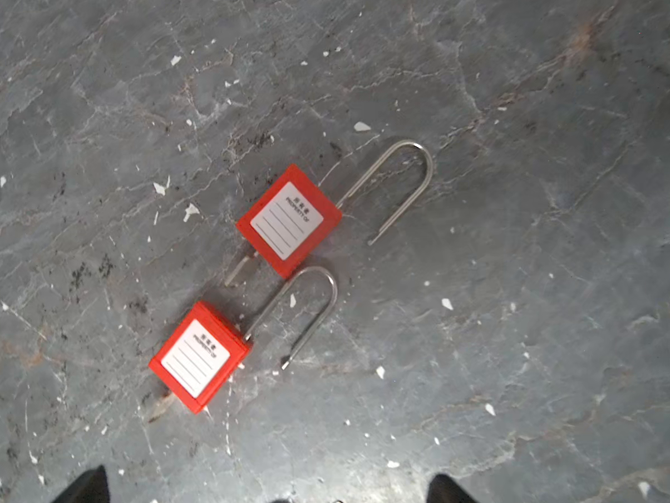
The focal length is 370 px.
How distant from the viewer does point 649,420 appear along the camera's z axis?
22.0cm

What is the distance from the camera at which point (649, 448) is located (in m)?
0.219

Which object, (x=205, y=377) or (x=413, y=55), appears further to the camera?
(x=413, y=55)

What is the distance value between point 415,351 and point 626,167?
0.142 metres

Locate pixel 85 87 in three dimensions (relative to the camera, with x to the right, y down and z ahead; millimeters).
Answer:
(-162, -100, 225)

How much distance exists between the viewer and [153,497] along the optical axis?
0.203 meters

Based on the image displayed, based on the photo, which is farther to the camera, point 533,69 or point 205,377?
point 533,69

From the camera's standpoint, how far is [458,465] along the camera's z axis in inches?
8.41

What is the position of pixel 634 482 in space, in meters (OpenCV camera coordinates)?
(0.149, 0.111, 0.217)

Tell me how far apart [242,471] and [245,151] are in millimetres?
178

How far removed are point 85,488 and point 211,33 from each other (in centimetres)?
23.8

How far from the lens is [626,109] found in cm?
23.6

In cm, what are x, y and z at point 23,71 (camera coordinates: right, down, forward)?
(-20.8, -11.3, 22.5)

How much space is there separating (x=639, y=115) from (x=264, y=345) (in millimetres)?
231

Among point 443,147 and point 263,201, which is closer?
point 263,201

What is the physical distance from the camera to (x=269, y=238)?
19.9cm

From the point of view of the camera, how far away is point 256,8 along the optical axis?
0.234 metres

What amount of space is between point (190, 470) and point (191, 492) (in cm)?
1.2

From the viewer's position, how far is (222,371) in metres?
0.192

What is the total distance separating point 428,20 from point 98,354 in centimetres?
27.1

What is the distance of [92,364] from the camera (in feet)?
0.685
